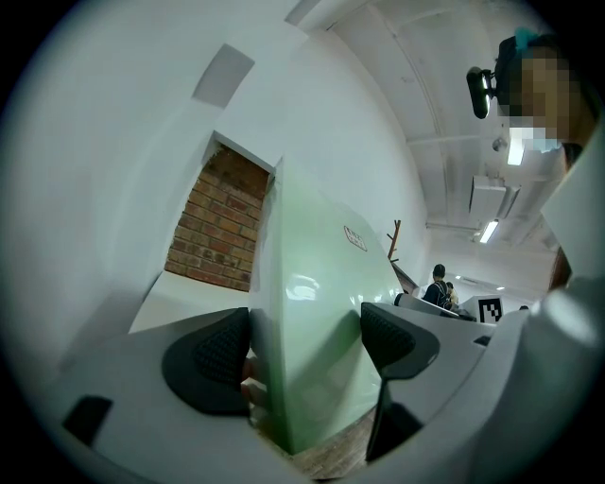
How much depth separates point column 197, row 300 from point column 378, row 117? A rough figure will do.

about 25 inches

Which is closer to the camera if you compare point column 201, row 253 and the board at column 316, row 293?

the board at column 316, row 293

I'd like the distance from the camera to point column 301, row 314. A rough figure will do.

about 3 inches

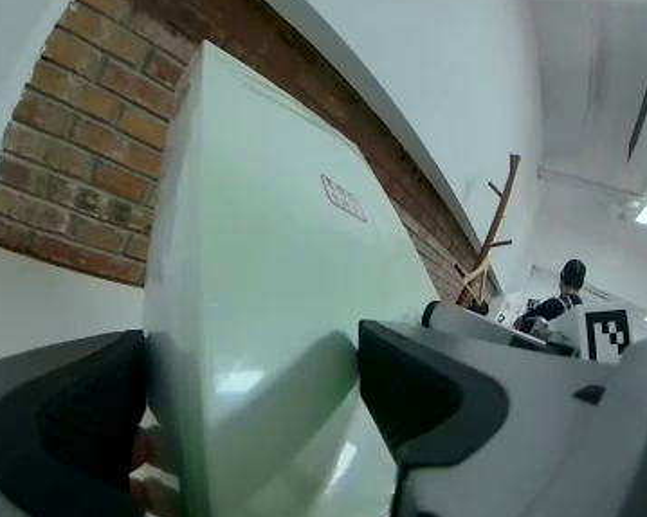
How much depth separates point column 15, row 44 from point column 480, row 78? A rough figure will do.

about 31 inches

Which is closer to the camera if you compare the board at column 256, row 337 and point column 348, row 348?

the board at column 256, row 337

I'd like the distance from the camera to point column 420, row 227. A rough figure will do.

about 51 inches

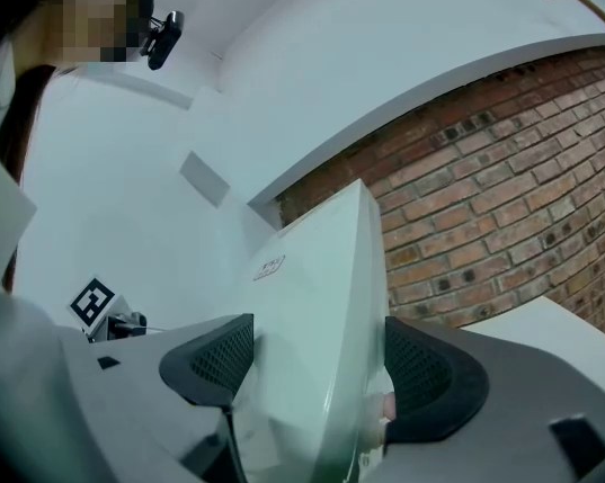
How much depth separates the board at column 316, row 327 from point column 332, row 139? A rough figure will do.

about 14 inches

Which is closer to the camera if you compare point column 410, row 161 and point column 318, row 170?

point column 410, row 161

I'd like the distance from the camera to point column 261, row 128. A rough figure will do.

about 24 inches

